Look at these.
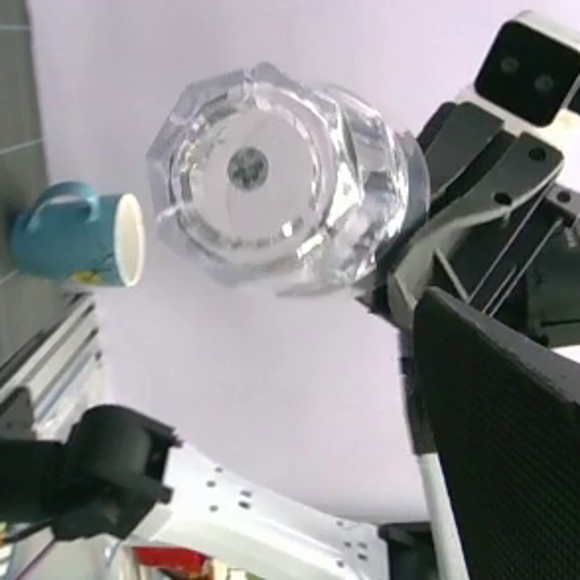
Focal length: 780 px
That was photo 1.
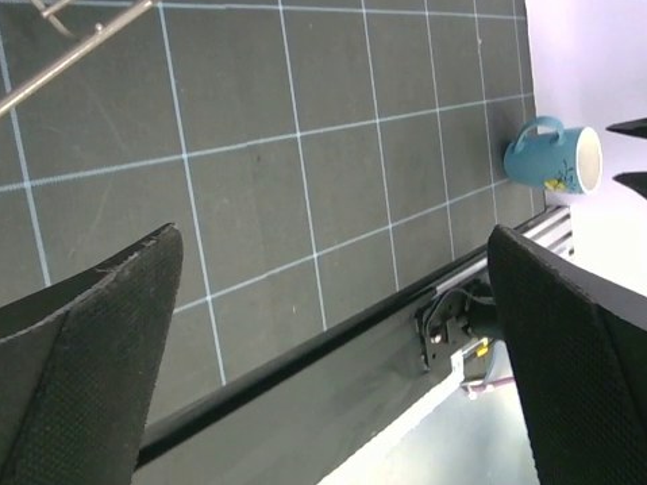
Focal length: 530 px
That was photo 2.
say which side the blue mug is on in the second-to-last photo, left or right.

Left.

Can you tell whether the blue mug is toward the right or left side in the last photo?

Right.

